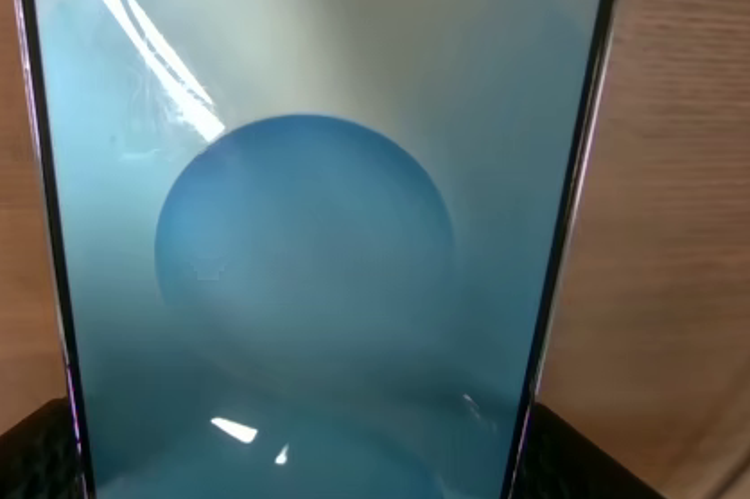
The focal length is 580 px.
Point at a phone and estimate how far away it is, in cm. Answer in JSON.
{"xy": [316, 67], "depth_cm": 7.3}
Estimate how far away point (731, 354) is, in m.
0.22
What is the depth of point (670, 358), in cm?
21.3
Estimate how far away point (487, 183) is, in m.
0.08
